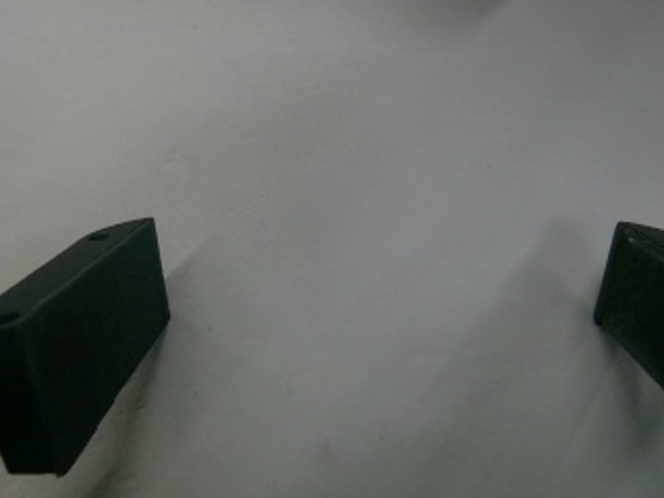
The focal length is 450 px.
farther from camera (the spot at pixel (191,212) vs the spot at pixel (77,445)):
the spot at pixel (191,212)
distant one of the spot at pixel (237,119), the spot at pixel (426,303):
the spot at pixel (237,119)
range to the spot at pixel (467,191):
4.3 in
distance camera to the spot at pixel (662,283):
2.6 in
